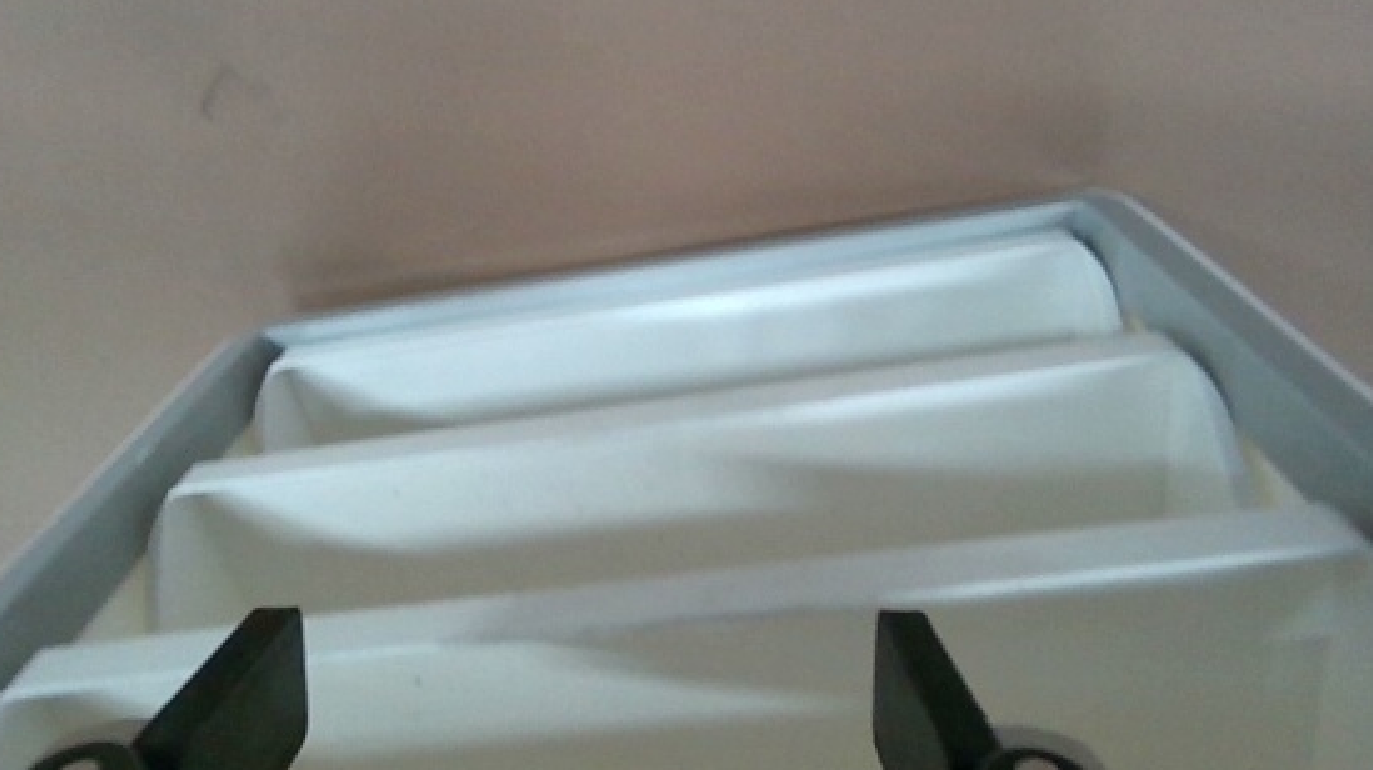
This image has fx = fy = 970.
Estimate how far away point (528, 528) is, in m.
0.245
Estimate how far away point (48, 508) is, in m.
0.379
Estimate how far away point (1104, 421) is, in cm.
22.2
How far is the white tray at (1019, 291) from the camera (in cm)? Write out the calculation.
True size ~ 25.2 cm
Edge pixels: (258, 397), (1107, 279)
Size in pixels = sqrt((1107 - 258)**2 + (397 - 279)**2) = 857 px
Distance from the camera = focal length * true size / size in pixels = 970 * 25.2 / 857 = 28.5 cm
